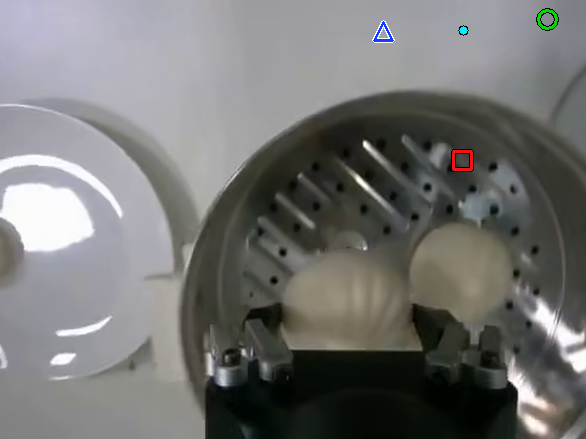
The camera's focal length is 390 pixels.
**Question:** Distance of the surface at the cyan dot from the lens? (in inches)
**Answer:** I'd say 15.8 inches.

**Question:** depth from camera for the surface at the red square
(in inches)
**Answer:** I'd estimate 11.3 inches.

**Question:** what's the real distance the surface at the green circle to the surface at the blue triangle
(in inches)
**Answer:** About 6.9 inches.

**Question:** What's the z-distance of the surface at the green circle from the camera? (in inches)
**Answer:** The depth is 15.4 inches.

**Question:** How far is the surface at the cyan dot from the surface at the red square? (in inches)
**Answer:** Around 7.9 inches.

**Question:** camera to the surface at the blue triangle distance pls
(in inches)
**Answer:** The depth is 16.0 inches.

